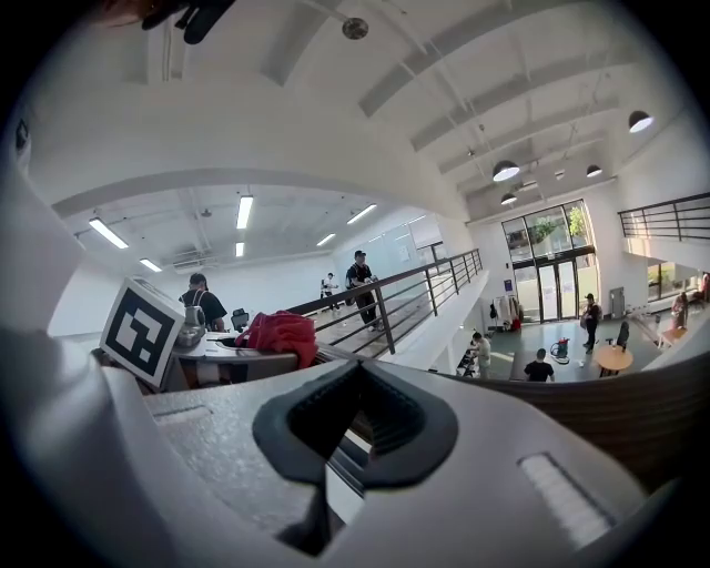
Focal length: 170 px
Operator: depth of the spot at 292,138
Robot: 4.1 ft
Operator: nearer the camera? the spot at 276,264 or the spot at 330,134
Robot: The spot at 330,134
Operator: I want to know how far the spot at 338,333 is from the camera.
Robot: 11.9 ft
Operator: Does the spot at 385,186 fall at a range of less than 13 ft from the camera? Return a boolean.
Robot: True
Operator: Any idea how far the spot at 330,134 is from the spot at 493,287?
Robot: 23.7 ft
